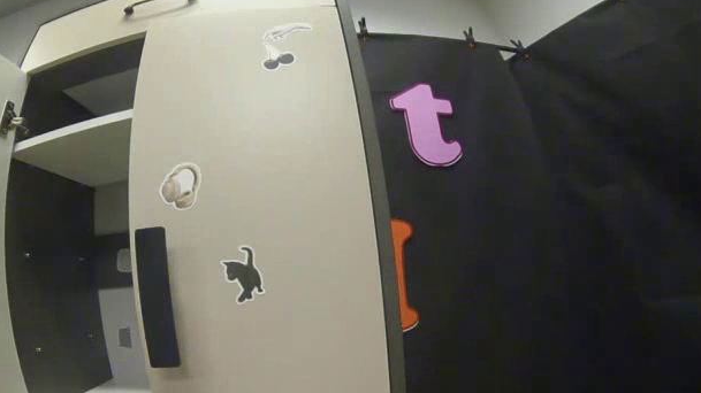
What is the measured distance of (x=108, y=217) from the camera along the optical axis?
67.5 cm

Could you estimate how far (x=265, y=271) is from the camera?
12.76 inches

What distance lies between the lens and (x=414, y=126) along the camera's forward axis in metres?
1.013

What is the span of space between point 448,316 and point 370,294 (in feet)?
2.137

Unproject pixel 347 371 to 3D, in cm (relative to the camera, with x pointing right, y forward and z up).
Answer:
(0.0, 31.0, -18.7)

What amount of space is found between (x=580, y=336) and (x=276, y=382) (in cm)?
92.5

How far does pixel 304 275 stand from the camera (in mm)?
328

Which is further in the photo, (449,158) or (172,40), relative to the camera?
(449,158)

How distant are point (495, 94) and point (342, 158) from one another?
91.1cm

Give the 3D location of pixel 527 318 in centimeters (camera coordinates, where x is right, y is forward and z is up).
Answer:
(50.8, 89.2, -36.0)

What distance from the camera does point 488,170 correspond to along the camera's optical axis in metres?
0.999

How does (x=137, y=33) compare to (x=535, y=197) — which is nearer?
(x=137, y=33)

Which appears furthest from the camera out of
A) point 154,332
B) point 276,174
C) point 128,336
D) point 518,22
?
point 518,22

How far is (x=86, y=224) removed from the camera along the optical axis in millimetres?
630

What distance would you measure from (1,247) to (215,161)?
1.176 ft

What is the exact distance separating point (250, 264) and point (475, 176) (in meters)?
0.816

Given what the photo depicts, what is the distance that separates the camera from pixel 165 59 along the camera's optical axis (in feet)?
1.239

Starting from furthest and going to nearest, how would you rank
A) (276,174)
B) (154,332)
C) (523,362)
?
(523,362) > (276,174) > (154,332)

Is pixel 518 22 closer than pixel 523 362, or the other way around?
pixel 523 362

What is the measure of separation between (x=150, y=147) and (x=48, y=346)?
1.446ft

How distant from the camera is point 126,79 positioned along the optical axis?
54.9 centimetres

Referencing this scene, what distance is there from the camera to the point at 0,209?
339 millimetres

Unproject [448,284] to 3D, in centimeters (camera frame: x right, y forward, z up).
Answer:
(26.0, 91.0, -25.1)
